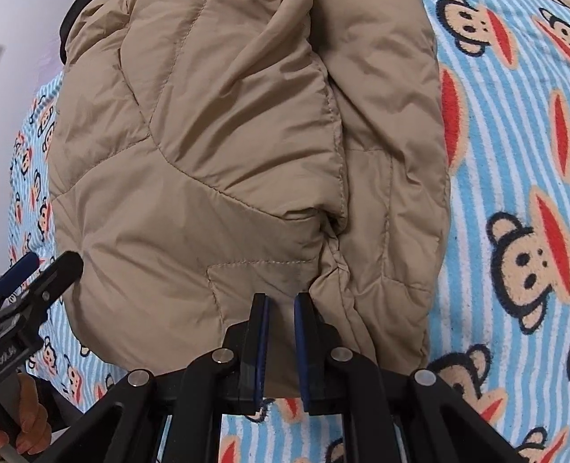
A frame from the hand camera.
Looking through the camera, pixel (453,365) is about 5.3 inches away.
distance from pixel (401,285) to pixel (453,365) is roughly 3.5 inches
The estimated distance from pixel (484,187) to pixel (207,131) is 6.4 inches.
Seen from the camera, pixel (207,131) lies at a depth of 4.7 inches.
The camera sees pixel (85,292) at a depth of 5.6 inches.
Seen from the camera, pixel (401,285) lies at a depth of 4.2 inches.
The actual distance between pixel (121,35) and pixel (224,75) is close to 4.8 inches.
